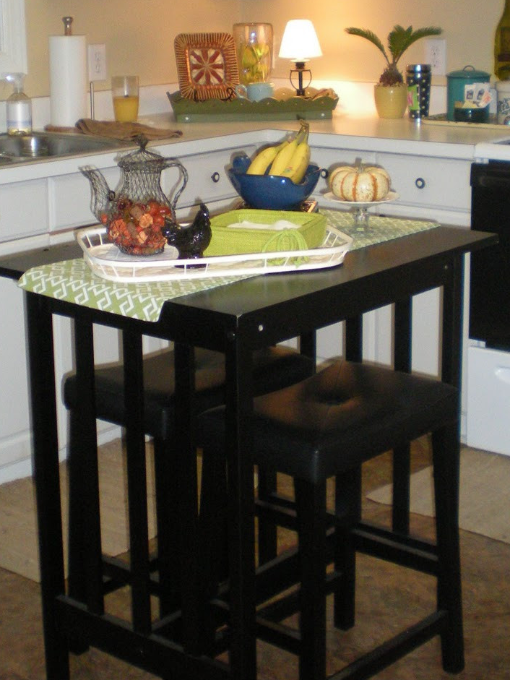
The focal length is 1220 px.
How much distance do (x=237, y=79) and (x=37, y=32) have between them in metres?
0.75

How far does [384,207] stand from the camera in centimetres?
362

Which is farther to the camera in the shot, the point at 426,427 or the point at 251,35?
the point at 251,35

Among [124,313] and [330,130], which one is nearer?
[124,313]

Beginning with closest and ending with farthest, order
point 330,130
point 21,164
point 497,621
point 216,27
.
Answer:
1. point 497,621
2. point 21,164
3. point 330,130
4. point 216,27

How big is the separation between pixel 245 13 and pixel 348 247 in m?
2.77

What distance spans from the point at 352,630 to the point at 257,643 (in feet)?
0.71

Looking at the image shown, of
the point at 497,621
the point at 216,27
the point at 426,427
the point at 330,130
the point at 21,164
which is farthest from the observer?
the point at 216,27

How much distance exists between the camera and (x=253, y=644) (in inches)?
80.6

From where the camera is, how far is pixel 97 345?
11.2ft

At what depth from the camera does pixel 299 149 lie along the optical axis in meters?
2.30

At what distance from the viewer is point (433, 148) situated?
347 cm

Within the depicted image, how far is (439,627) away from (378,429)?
0.51 meters

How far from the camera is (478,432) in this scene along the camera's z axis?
355 centimetres

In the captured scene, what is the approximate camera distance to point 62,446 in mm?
3518

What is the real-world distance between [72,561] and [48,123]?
1921mm

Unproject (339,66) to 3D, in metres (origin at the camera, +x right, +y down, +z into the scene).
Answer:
(0.31, -1.00, 4.41)

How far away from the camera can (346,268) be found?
2.11 metres

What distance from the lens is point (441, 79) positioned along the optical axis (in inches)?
162

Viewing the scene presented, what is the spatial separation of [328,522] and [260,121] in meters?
1.82

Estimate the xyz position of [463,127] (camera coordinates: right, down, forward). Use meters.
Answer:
(0.64, -0.65, 3.74)

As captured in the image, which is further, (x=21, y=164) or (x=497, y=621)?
(x=21, y=164)

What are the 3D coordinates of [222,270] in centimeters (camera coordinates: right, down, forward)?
(-5, -12, 205)
